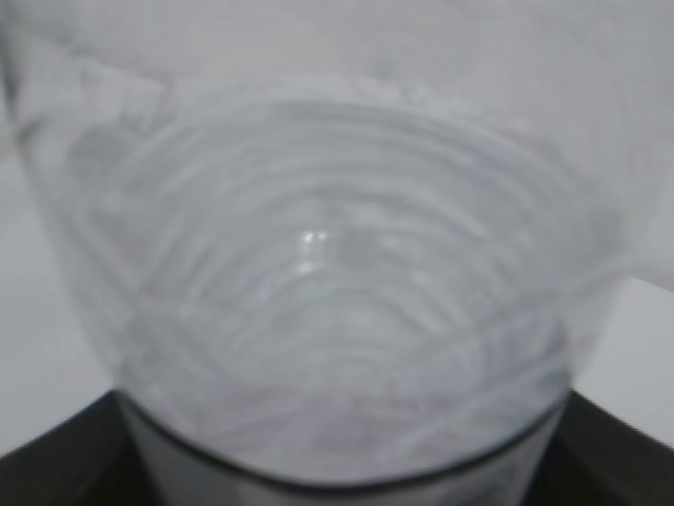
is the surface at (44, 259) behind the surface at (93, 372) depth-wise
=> yes
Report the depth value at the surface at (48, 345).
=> roughly 29.0 cm
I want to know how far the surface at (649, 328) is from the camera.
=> roughly 35.2 cm
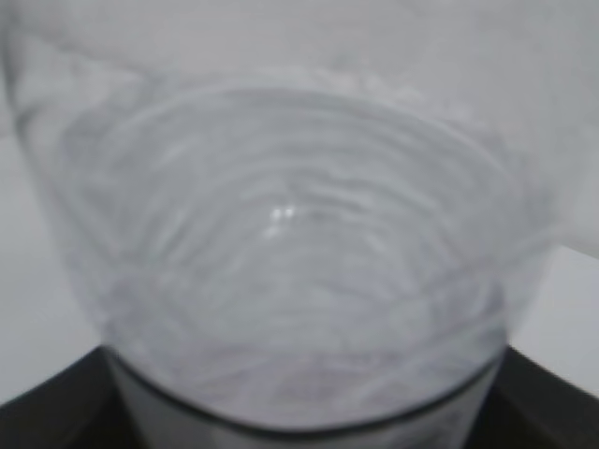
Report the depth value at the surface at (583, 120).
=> roughly 32.7 cm
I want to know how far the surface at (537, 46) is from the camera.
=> roughly 31.7 cm
